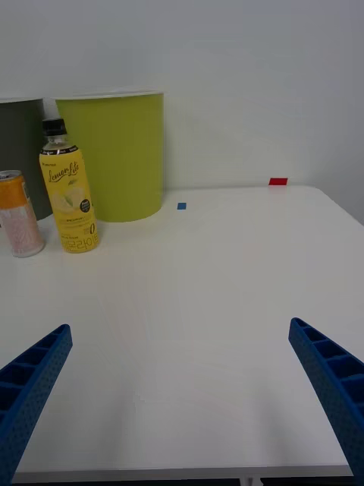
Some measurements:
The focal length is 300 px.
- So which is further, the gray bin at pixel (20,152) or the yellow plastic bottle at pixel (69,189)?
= gray bin
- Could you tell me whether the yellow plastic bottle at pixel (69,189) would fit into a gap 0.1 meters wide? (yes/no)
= yes
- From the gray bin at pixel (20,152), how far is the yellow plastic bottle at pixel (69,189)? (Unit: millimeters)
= 184
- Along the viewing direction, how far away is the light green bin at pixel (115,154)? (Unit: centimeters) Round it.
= 52
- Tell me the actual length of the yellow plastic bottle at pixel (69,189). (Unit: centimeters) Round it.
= 20
